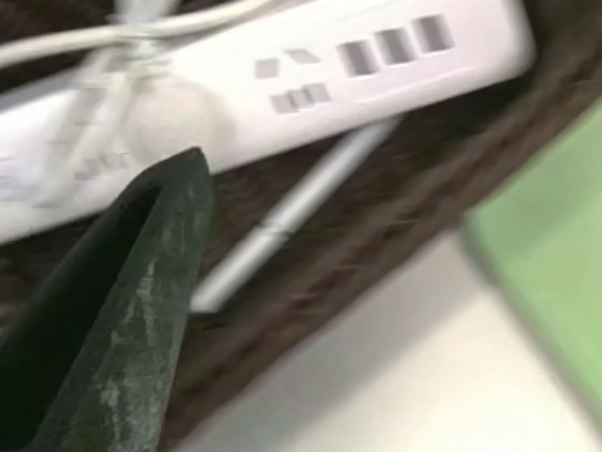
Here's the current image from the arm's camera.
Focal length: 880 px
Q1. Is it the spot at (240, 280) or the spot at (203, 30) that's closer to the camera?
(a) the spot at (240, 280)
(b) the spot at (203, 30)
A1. b

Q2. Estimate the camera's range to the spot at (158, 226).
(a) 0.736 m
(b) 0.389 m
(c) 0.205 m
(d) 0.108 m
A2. d

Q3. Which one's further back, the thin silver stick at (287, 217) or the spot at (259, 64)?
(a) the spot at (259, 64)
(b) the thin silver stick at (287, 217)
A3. b

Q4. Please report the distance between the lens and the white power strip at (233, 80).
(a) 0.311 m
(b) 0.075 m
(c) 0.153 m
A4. a

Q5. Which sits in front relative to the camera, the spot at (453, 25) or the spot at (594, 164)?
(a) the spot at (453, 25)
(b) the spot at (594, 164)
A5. a

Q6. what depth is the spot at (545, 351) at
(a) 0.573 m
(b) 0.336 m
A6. b

